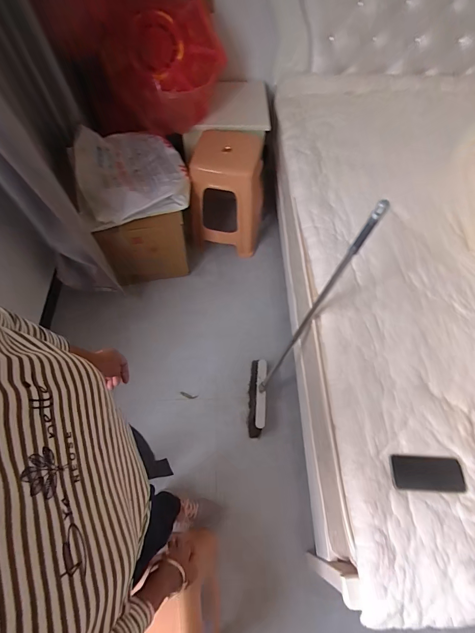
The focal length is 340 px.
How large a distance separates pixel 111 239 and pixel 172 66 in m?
0.767

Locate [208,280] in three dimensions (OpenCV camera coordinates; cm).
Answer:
(-15.4, -19.2, 178.3)

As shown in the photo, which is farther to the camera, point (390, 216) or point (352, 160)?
point (352, 160)

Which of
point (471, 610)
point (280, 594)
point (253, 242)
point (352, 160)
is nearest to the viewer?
point (471, 610)

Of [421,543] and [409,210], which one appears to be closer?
[421,543]

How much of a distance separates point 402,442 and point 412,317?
1.250 feet

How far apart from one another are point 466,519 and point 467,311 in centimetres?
59.2

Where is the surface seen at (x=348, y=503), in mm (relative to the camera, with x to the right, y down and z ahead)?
(264, 442, 803)

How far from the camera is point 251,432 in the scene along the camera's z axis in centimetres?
134.0

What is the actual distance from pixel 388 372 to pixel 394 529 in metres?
0.378

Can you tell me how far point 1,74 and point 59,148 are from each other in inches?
13.56

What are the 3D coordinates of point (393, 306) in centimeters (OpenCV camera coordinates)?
(48.4, -3.2, 105.0)

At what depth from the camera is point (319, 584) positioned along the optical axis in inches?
44.45

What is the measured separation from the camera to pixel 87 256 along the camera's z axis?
57.20 inches

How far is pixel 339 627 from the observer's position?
3.581ft

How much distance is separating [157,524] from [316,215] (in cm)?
122.7

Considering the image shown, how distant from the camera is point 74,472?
0.918 feet

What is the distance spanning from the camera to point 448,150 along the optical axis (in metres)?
1.314

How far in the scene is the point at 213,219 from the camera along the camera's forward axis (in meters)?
1.673

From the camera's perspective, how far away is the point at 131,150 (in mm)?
1591

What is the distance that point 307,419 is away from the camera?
3.589 feet

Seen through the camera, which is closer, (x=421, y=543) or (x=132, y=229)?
(x=421, y=543)

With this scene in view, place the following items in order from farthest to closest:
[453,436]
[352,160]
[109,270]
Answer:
[109,270] → [352,160] → [453,436]
